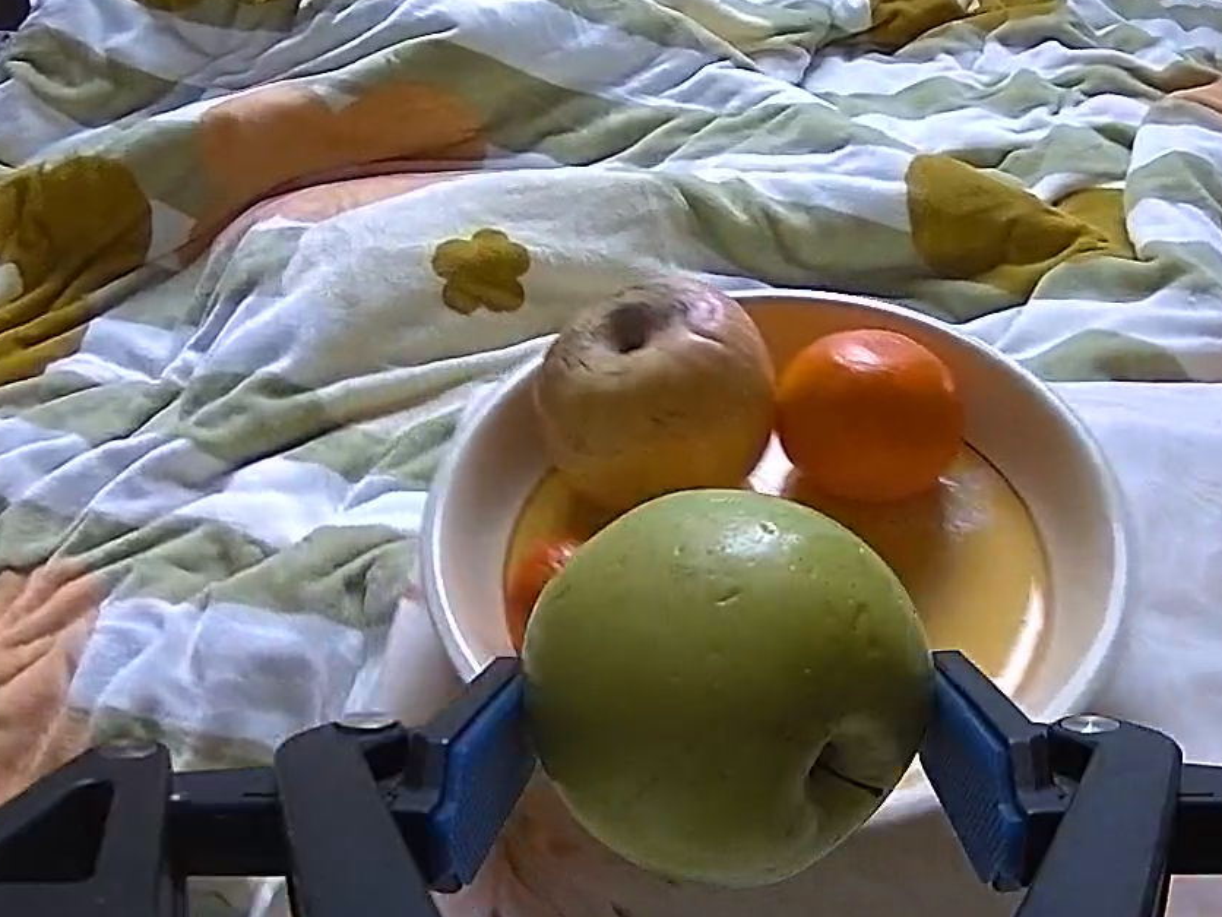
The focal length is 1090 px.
> If you stood where the camera is, facing the same way, which way, left or right, would you turn your head to look straight at the orange at pixel (871, 416)?
Right.
> If the only one of the orange at pixel (871, 416) and the green apple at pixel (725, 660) left unmoved is the one nearest the lens, is the orange at pixel (871, 416) left unmoved?
No.
> To centre the bowl at pixel (1018, 421), which direction would be counterproductive to pan, left or right?
Left.
> If the camera moved only as far as the green apple is away, would it still fall short of the orange at pixel (871, 416)?
Yes.
